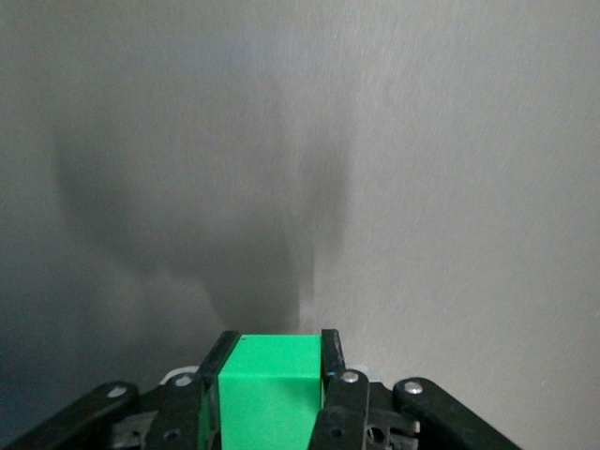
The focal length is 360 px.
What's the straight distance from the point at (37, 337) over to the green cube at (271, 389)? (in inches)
Roughly 5.8 in in a straight line.

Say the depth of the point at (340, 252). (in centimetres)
Close to 18.9 cm.

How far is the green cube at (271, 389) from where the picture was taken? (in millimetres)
Depth: 123 mm.

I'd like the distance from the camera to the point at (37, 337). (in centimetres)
I'd estimate 19.1 cm.

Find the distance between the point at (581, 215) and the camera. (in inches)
It's 7.5 in away.

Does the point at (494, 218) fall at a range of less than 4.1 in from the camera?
no

